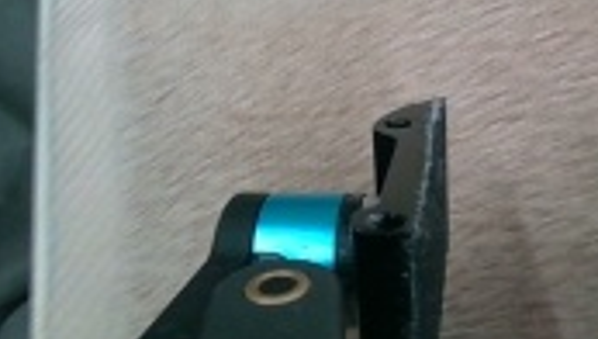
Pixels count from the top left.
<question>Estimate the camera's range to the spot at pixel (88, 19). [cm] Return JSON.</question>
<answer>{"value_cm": 18.0}</answer>
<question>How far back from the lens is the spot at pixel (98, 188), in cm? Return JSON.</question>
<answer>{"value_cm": 15.4}</answer>
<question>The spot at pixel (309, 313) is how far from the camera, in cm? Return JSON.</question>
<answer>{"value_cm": 6.8}</answer>
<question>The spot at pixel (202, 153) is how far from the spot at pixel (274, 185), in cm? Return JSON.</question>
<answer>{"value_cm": 1.7}</answer>
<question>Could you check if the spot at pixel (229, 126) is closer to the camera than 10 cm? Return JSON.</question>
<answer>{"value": false}</answer>
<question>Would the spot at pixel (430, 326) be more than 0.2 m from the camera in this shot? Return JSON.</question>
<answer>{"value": false}</answer>
